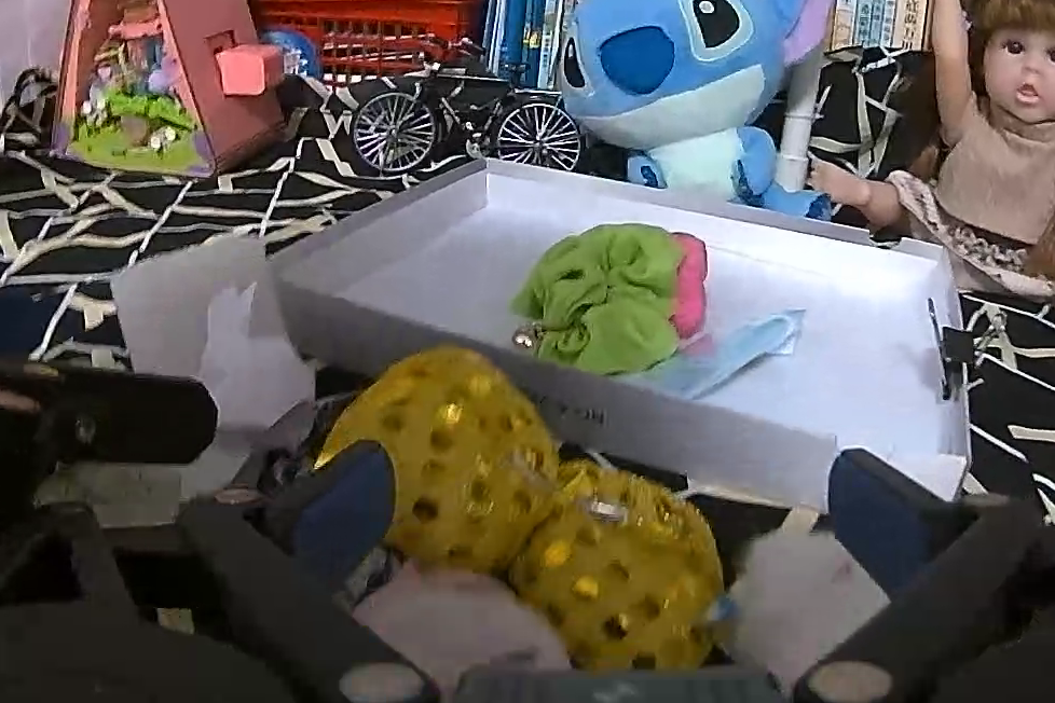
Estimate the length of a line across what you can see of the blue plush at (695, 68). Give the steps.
True span ≈ 14.3 cm
Endpoints: (559, 64), (785, 71)
Apparent span = √((785 - 559)² + (71 - 64)²) = 226 px
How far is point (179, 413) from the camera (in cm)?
15.2
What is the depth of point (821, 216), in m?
0.47
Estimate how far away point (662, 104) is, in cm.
47.1
